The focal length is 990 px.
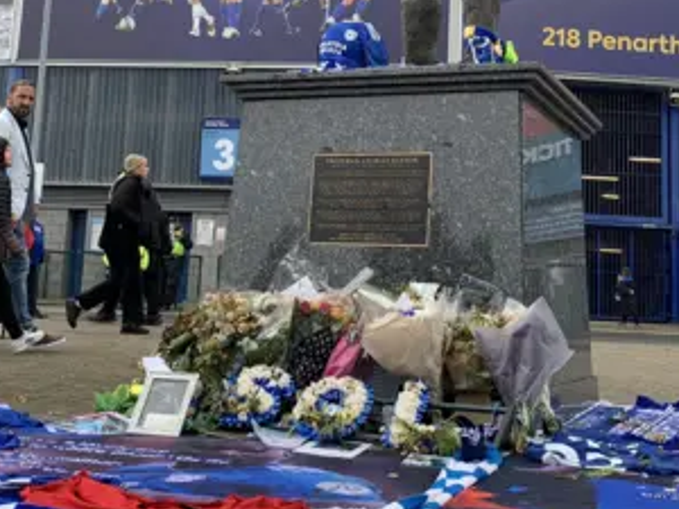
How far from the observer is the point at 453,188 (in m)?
4.80

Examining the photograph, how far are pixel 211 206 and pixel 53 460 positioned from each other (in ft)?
71.4

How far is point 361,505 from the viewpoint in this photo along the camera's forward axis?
117 inches

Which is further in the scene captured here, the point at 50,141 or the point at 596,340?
the point at 50,141

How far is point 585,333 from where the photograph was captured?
18.5ft

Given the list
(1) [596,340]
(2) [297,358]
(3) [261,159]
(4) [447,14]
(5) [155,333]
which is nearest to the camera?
(2) [297,358]

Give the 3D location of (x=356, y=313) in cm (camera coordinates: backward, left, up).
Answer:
(-441, -8, -25)

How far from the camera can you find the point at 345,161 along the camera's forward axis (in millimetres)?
5066

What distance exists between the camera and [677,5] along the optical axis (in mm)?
23488

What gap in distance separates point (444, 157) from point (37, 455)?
2332 mm

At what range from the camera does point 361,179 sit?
5000 mm

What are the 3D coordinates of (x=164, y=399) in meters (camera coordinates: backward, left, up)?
(-4.35, 0.75, -0.61)

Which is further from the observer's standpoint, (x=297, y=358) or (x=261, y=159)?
(x=261, y=159)

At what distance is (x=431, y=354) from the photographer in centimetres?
400

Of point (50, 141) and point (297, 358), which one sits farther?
point (50, 141)

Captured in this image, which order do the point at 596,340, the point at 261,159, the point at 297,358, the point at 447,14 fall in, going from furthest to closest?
the point at 447,14 → the point at 596,340 → the point at 261,159 → the point at 297,358

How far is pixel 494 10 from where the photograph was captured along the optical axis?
5447 millimetres

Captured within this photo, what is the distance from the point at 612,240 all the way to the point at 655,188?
169 centimetres

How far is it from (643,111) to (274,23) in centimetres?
959

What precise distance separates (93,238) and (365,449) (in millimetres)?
22263

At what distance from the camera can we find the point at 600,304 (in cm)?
2449

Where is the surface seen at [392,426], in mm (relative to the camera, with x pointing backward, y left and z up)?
(-3938, -210, -662)

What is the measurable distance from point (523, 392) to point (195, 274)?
20714mm
